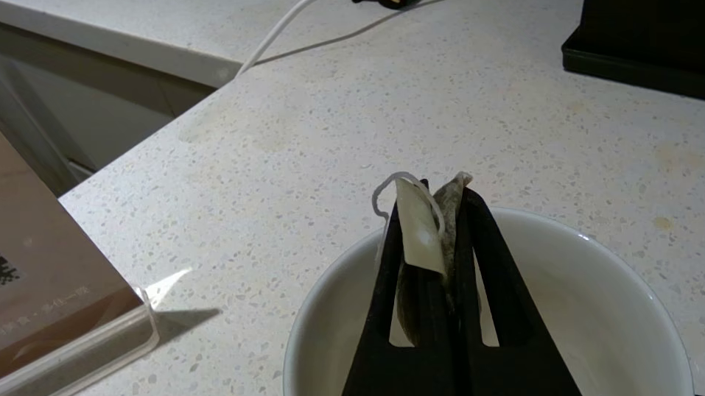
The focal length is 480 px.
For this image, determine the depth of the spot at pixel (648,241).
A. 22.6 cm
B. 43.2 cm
A
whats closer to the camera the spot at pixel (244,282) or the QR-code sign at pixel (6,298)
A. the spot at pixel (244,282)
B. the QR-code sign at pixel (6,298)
B
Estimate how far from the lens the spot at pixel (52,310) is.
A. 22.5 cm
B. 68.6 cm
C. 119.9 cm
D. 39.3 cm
A
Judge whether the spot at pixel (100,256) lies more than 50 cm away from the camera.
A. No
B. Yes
A
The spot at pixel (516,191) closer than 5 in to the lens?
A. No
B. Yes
A
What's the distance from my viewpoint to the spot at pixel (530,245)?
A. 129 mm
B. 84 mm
A
